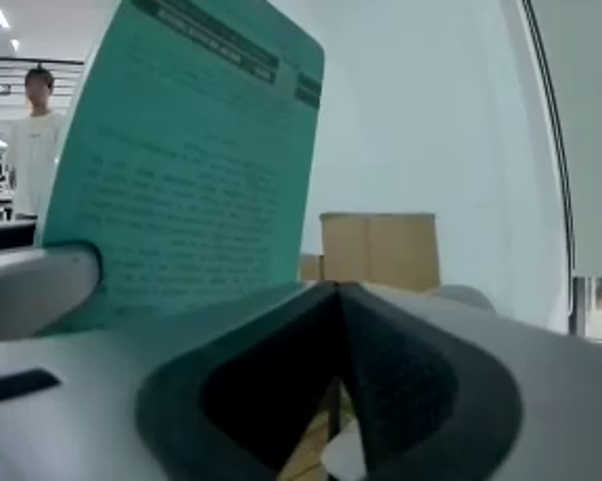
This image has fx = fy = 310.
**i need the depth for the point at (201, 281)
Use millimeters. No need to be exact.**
187

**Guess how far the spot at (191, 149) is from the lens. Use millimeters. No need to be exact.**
170

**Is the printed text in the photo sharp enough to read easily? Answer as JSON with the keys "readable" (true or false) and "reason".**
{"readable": false, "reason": "the small print is blurry"}

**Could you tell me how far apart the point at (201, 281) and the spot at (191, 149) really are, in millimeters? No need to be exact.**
76

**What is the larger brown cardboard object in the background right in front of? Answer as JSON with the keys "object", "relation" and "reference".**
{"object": "brown cardboard object", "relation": "in front of", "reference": "pale wall"}

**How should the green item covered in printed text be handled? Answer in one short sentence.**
Grip it gently by its edges so that it doesn't bend or get scratched.

